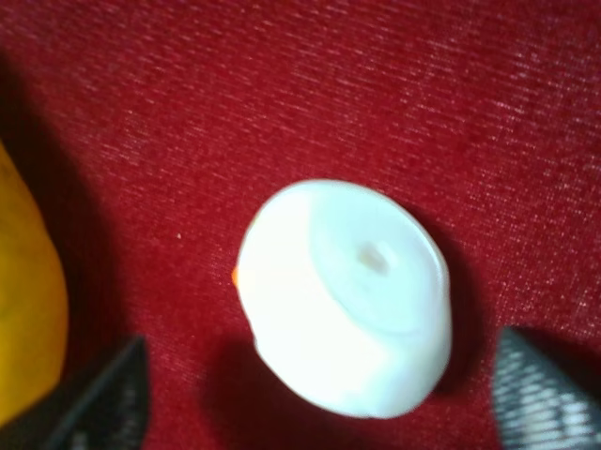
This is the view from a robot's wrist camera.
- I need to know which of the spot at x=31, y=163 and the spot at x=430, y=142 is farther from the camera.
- the spot at x=31, y=163
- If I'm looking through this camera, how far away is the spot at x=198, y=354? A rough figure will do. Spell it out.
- fourteen centimetres
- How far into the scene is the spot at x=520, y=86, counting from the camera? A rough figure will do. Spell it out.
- twelve centimetres
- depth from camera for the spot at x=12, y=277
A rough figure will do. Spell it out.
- twelve centimetres
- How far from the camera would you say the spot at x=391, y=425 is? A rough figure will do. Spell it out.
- thirteen centimetres
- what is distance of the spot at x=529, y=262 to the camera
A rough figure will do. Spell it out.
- thirteen centimetres
